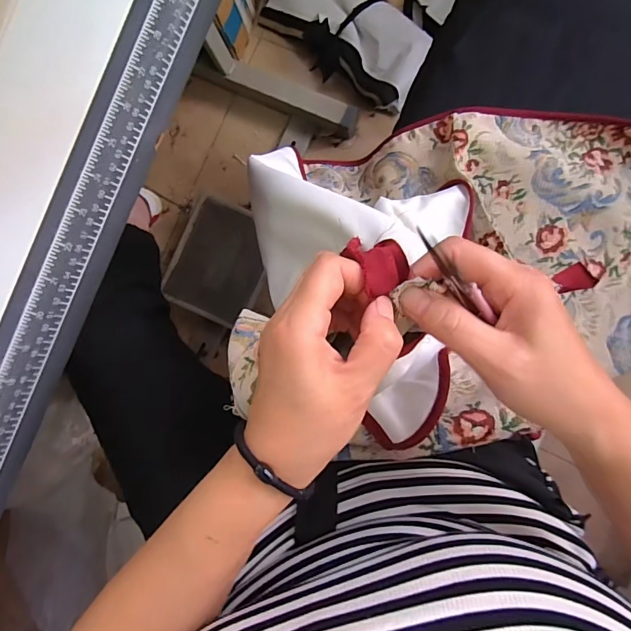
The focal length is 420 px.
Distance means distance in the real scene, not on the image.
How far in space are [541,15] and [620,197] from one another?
0.728 feet

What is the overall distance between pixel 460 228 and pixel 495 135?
0.12 meters

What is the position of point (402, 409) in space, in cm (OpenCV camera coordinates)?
(6.8, 7.3, 34.5)

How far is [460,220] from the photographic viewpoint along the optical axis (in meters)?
0.45

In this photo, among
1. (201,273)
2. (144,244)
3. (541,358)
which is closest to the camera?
(541,358)

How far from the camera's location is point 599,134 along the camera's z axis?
1.558 ft

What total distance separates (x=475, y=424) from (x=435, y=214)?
0.733ft

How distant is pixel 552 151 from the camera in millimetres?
472

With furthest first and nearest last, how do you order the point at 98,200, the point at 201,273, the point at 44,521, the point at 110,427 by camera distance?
the point at 44,521 → the point at 201,273 → the point at 110,427 → the point at 98,200

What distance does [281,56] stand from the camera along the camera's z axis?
93.9 cm

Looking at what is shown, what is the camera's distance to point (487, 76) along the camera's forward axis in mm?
491

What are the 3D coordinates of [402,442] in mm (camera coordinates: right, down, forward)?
(64, 94, 327)

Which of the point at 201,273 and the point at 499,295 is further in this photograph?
the point at 201,273

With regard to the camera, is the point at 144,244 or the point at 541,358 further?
the point at 144,244

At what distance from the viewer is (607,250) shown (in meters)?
0.48

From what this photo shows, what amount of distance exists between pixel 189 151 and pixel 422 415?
2.985 feet

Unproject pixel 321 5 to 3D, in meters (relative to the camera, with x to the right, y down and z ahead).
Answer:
(0.011, -0.649, 0.836)

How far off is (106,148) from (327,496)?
0.969ft

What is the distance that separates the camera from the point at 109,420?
0.45 metres

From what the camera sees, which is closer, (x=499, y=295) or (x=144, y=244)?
(x=499, y=295)

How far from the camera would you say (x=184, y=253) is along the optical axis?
93.5 centimetres

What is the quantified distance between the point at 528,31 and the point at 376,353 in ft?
1.58

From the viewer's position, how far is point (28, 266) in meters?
0.28
